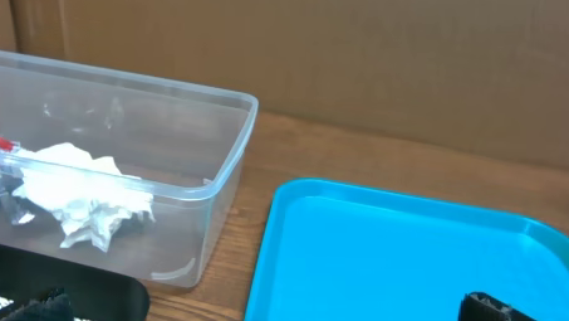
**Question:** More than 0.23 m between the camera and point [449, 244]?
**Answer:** yes

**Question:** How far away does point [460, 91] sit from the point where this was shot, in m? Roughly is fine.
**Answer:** 0.57 m

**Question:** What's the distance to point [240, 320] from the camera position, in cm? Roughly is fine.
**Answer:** 29 cm

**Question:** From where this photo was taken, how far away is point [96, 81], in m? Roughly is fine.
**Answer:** 0.41 m

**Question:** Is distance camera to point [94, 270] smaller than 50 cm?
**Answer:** yes

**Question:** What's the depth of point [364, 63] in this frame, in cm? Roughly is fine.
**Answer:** 58 cm

